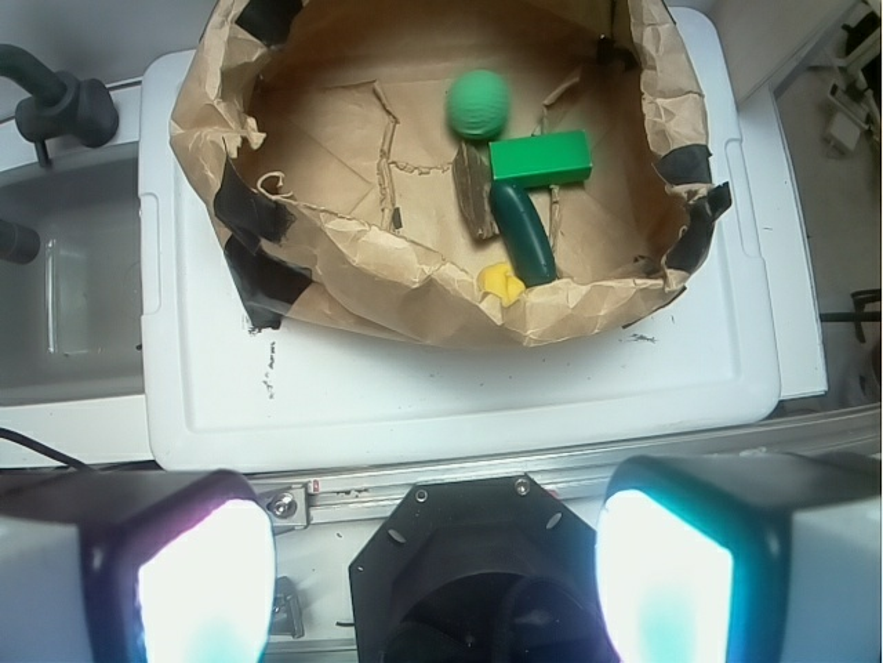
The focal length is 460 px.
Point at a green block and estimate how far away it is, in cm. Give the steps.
Pixel: (541, 159)
Edges: (492, 168), (590, 154)
Size in the image = √((590 − 492)² + (168 − 154)²) = 99 px
Actual size ≈ 6.1 cm
Distance from the camera = focal length × actual size / size in the image = 460 × 6.1 / 99 = 28.3 cm
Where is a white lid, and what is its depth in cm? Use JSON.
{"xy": [455, 387], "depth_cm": 28.3}
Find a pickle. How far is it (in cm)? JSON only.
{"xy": [524, 231], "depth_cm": 26.4}
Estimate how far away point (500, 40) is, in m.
0.289
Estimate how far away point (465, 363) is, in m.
0.284
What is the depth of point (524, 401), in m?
0.281
